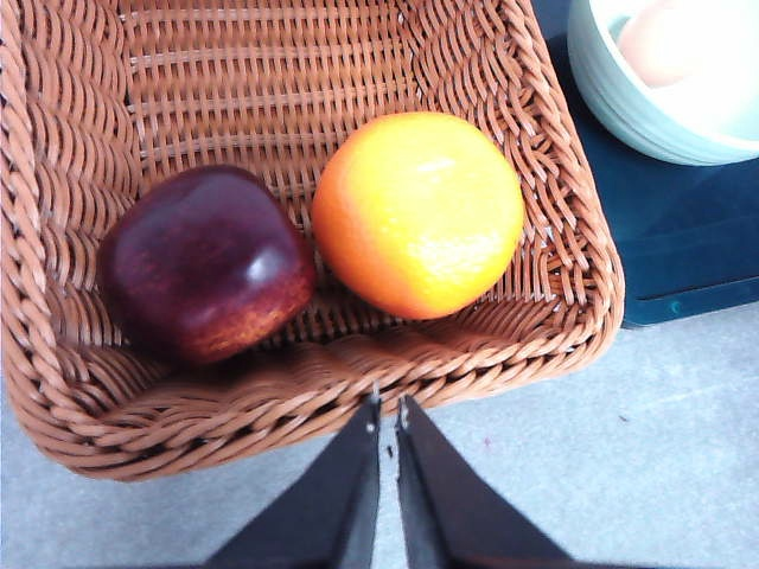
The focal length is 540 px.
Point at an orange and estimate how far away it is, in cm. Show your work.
Pixel: (418, 213)
Opposite edges: (340, 147), (498, 278)
Size in pixels = sqrt((498 - 340)^2 + (278 - 147)^2) = 205 px
Actual size: about 7.2 cm
Depth = focal length * actual size / size in pixels = 540 * 7.2 / 205 = 19.0 cm
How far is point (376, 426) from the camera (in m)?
0.110
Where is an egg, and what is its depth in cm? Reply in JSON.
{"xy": [665, 42], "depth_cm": 30.4}
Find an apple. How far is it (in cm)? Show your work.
Pixel: (206, 269)
Opposite edges: (121, 325), (281, 211)
Size in pixels = sqrt((281 - 121)^2 + (325 - 211)^2) = 196 px
Actual size: about 5.8 cm
Depth = focal length * actual size / size in pixels = 540 * 5.8 / 196 = 16.0 cm
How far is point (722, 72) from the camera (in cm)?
29.7
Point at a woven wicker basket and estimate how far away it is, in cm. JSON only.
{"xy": [125, 94], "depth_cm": 22.6}
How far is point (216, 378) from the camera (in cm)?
18.5
